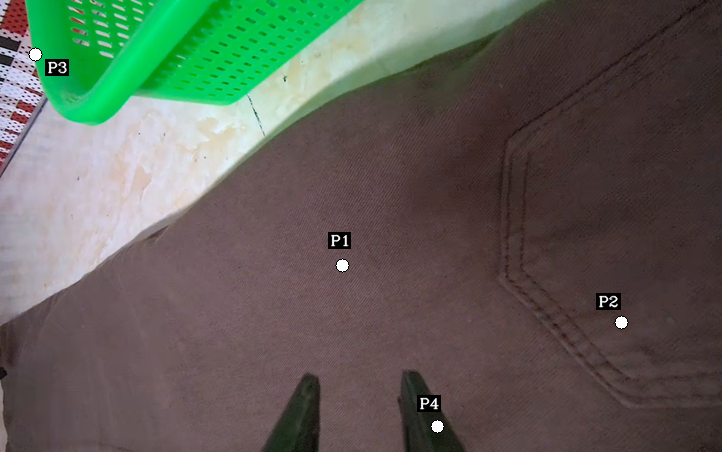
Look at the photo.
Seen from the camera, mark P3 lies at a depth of 17.8 centimeters.
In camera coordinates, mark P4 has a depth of 7.1 centimeters.
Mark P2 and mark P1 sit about 12.6 centimeters from each other.
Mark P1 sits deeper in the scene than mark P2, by 5.3 centimeters.
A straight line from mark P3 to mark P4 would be 27.7 centimeters long.
